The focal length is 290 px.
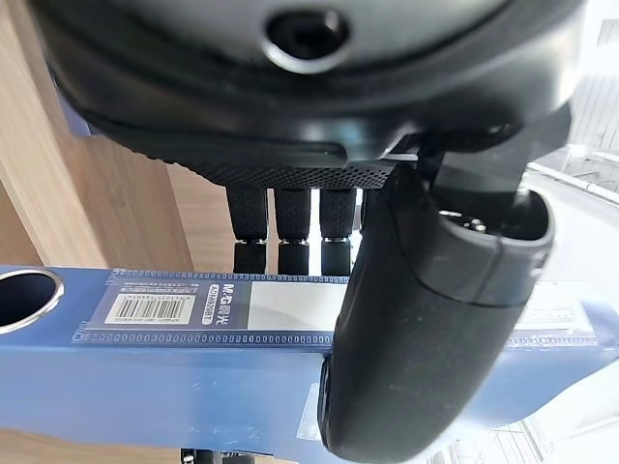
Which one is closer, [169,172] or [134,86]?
[134,86]

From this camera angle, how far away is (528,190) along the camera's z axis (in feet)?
0.20

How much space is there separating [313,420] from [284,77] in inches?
5.37

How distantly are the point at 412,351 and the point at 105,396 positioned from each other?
13.9 cm

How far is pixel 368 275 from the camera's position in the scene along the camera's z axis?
0.07 meters

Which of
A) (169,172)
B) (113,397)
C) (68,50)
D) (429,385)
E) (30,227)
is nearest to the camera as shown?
(68,50)

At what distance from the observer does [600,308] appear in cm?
12.5

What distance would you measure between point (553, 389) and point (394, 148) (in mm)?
139

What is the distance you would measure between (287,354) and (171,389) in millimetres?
59

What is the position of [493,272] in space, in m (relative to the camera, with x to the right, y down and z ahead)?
(0.032, 0.006, 0.055)

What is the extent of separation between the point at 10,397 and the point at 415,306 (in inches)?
7.03

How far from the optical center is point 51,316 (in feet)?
0.35

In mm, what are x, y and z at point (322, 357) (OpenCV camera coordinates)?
(0, 42, 106)

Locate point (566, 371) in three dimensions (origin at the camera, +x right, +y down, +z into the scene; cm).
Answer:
(9.9, 5.3, 11.9)

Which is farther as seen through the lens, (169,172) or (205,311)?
(169,172)

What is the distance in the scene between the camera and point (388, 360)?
0.07 meters

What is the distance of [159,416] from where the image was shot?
0.14m

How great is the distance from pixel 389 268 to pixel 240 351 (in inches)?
2.69

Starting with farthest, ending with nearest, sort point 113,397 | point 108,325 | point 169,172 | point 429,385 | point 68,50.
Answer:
point 169,172 > point 113,397 > point 108,325 > point 429,385 > point 68,50

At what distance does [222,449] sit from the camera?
170 mm

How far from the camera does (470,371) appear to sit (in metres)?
0.07

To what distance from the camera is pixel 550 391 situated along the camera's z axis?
5.19 inches
